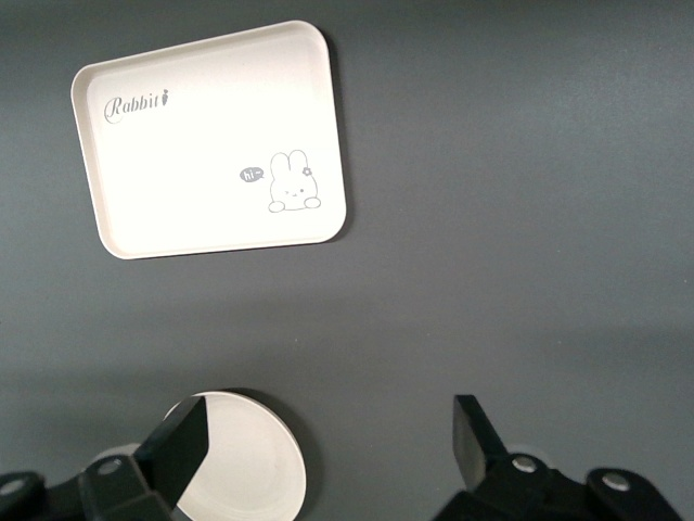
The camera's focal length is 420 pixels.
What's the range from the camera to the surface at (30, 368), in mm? 574mm or so.
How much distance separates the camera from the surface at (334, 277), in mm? That's 462mm.
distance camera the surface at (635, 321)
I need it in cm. Roughly 40.7cm.
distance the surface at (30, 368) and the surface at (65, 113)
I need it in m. Around 0.349m.
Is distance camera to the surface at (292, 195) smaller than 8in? No.
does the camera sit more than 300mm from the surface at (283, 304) Yes.
